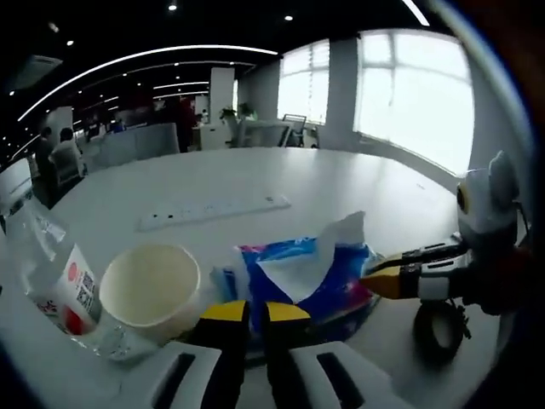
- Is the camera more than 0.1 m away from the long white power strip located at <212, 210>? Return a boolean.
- True
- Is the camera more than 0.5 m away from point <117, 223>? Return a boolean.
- False
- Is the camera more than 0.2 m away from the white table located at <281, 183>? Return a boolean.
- True
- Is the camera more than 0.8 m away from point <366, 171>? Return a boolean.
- False
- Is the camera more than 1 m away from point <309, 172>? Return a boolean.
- False
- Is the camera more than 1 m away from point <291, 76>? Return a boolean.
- True
